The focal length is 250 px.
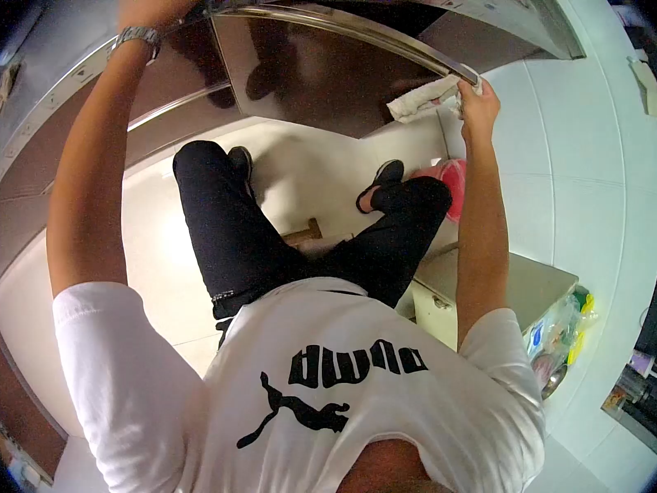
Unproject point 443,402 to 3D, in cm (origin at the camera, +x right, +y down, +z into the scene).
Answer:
(11.0, 14.9, 19.0)

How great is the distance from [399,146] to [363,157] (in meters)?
0.179

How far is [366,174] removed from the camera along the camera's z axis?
1.053 metres

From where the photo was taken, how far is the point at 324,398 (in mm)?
216

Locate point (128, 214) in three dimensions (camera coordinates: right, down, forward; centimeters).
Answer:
(-112.0, -19.2, 108.2)

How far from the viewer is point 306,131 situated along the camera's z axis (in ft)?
3.315

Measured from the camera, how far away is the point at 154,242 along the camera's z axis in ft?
3.480

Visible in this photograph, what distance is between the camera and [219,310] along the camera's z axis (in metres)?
0.464

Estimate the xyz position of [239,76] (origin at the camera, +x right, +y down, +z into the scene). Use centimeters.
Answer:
(-37.1, -71.3, 83.3)

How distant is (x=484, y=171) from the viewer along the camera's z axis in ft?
1.090

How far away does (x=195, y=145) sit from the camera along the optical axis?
1.441 ft

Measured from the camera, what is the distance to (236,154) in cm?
88.0

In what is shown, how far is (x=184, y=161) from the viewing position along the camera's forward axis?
0.433 m

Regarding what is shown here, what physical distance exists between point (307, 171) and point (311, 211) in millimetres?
173
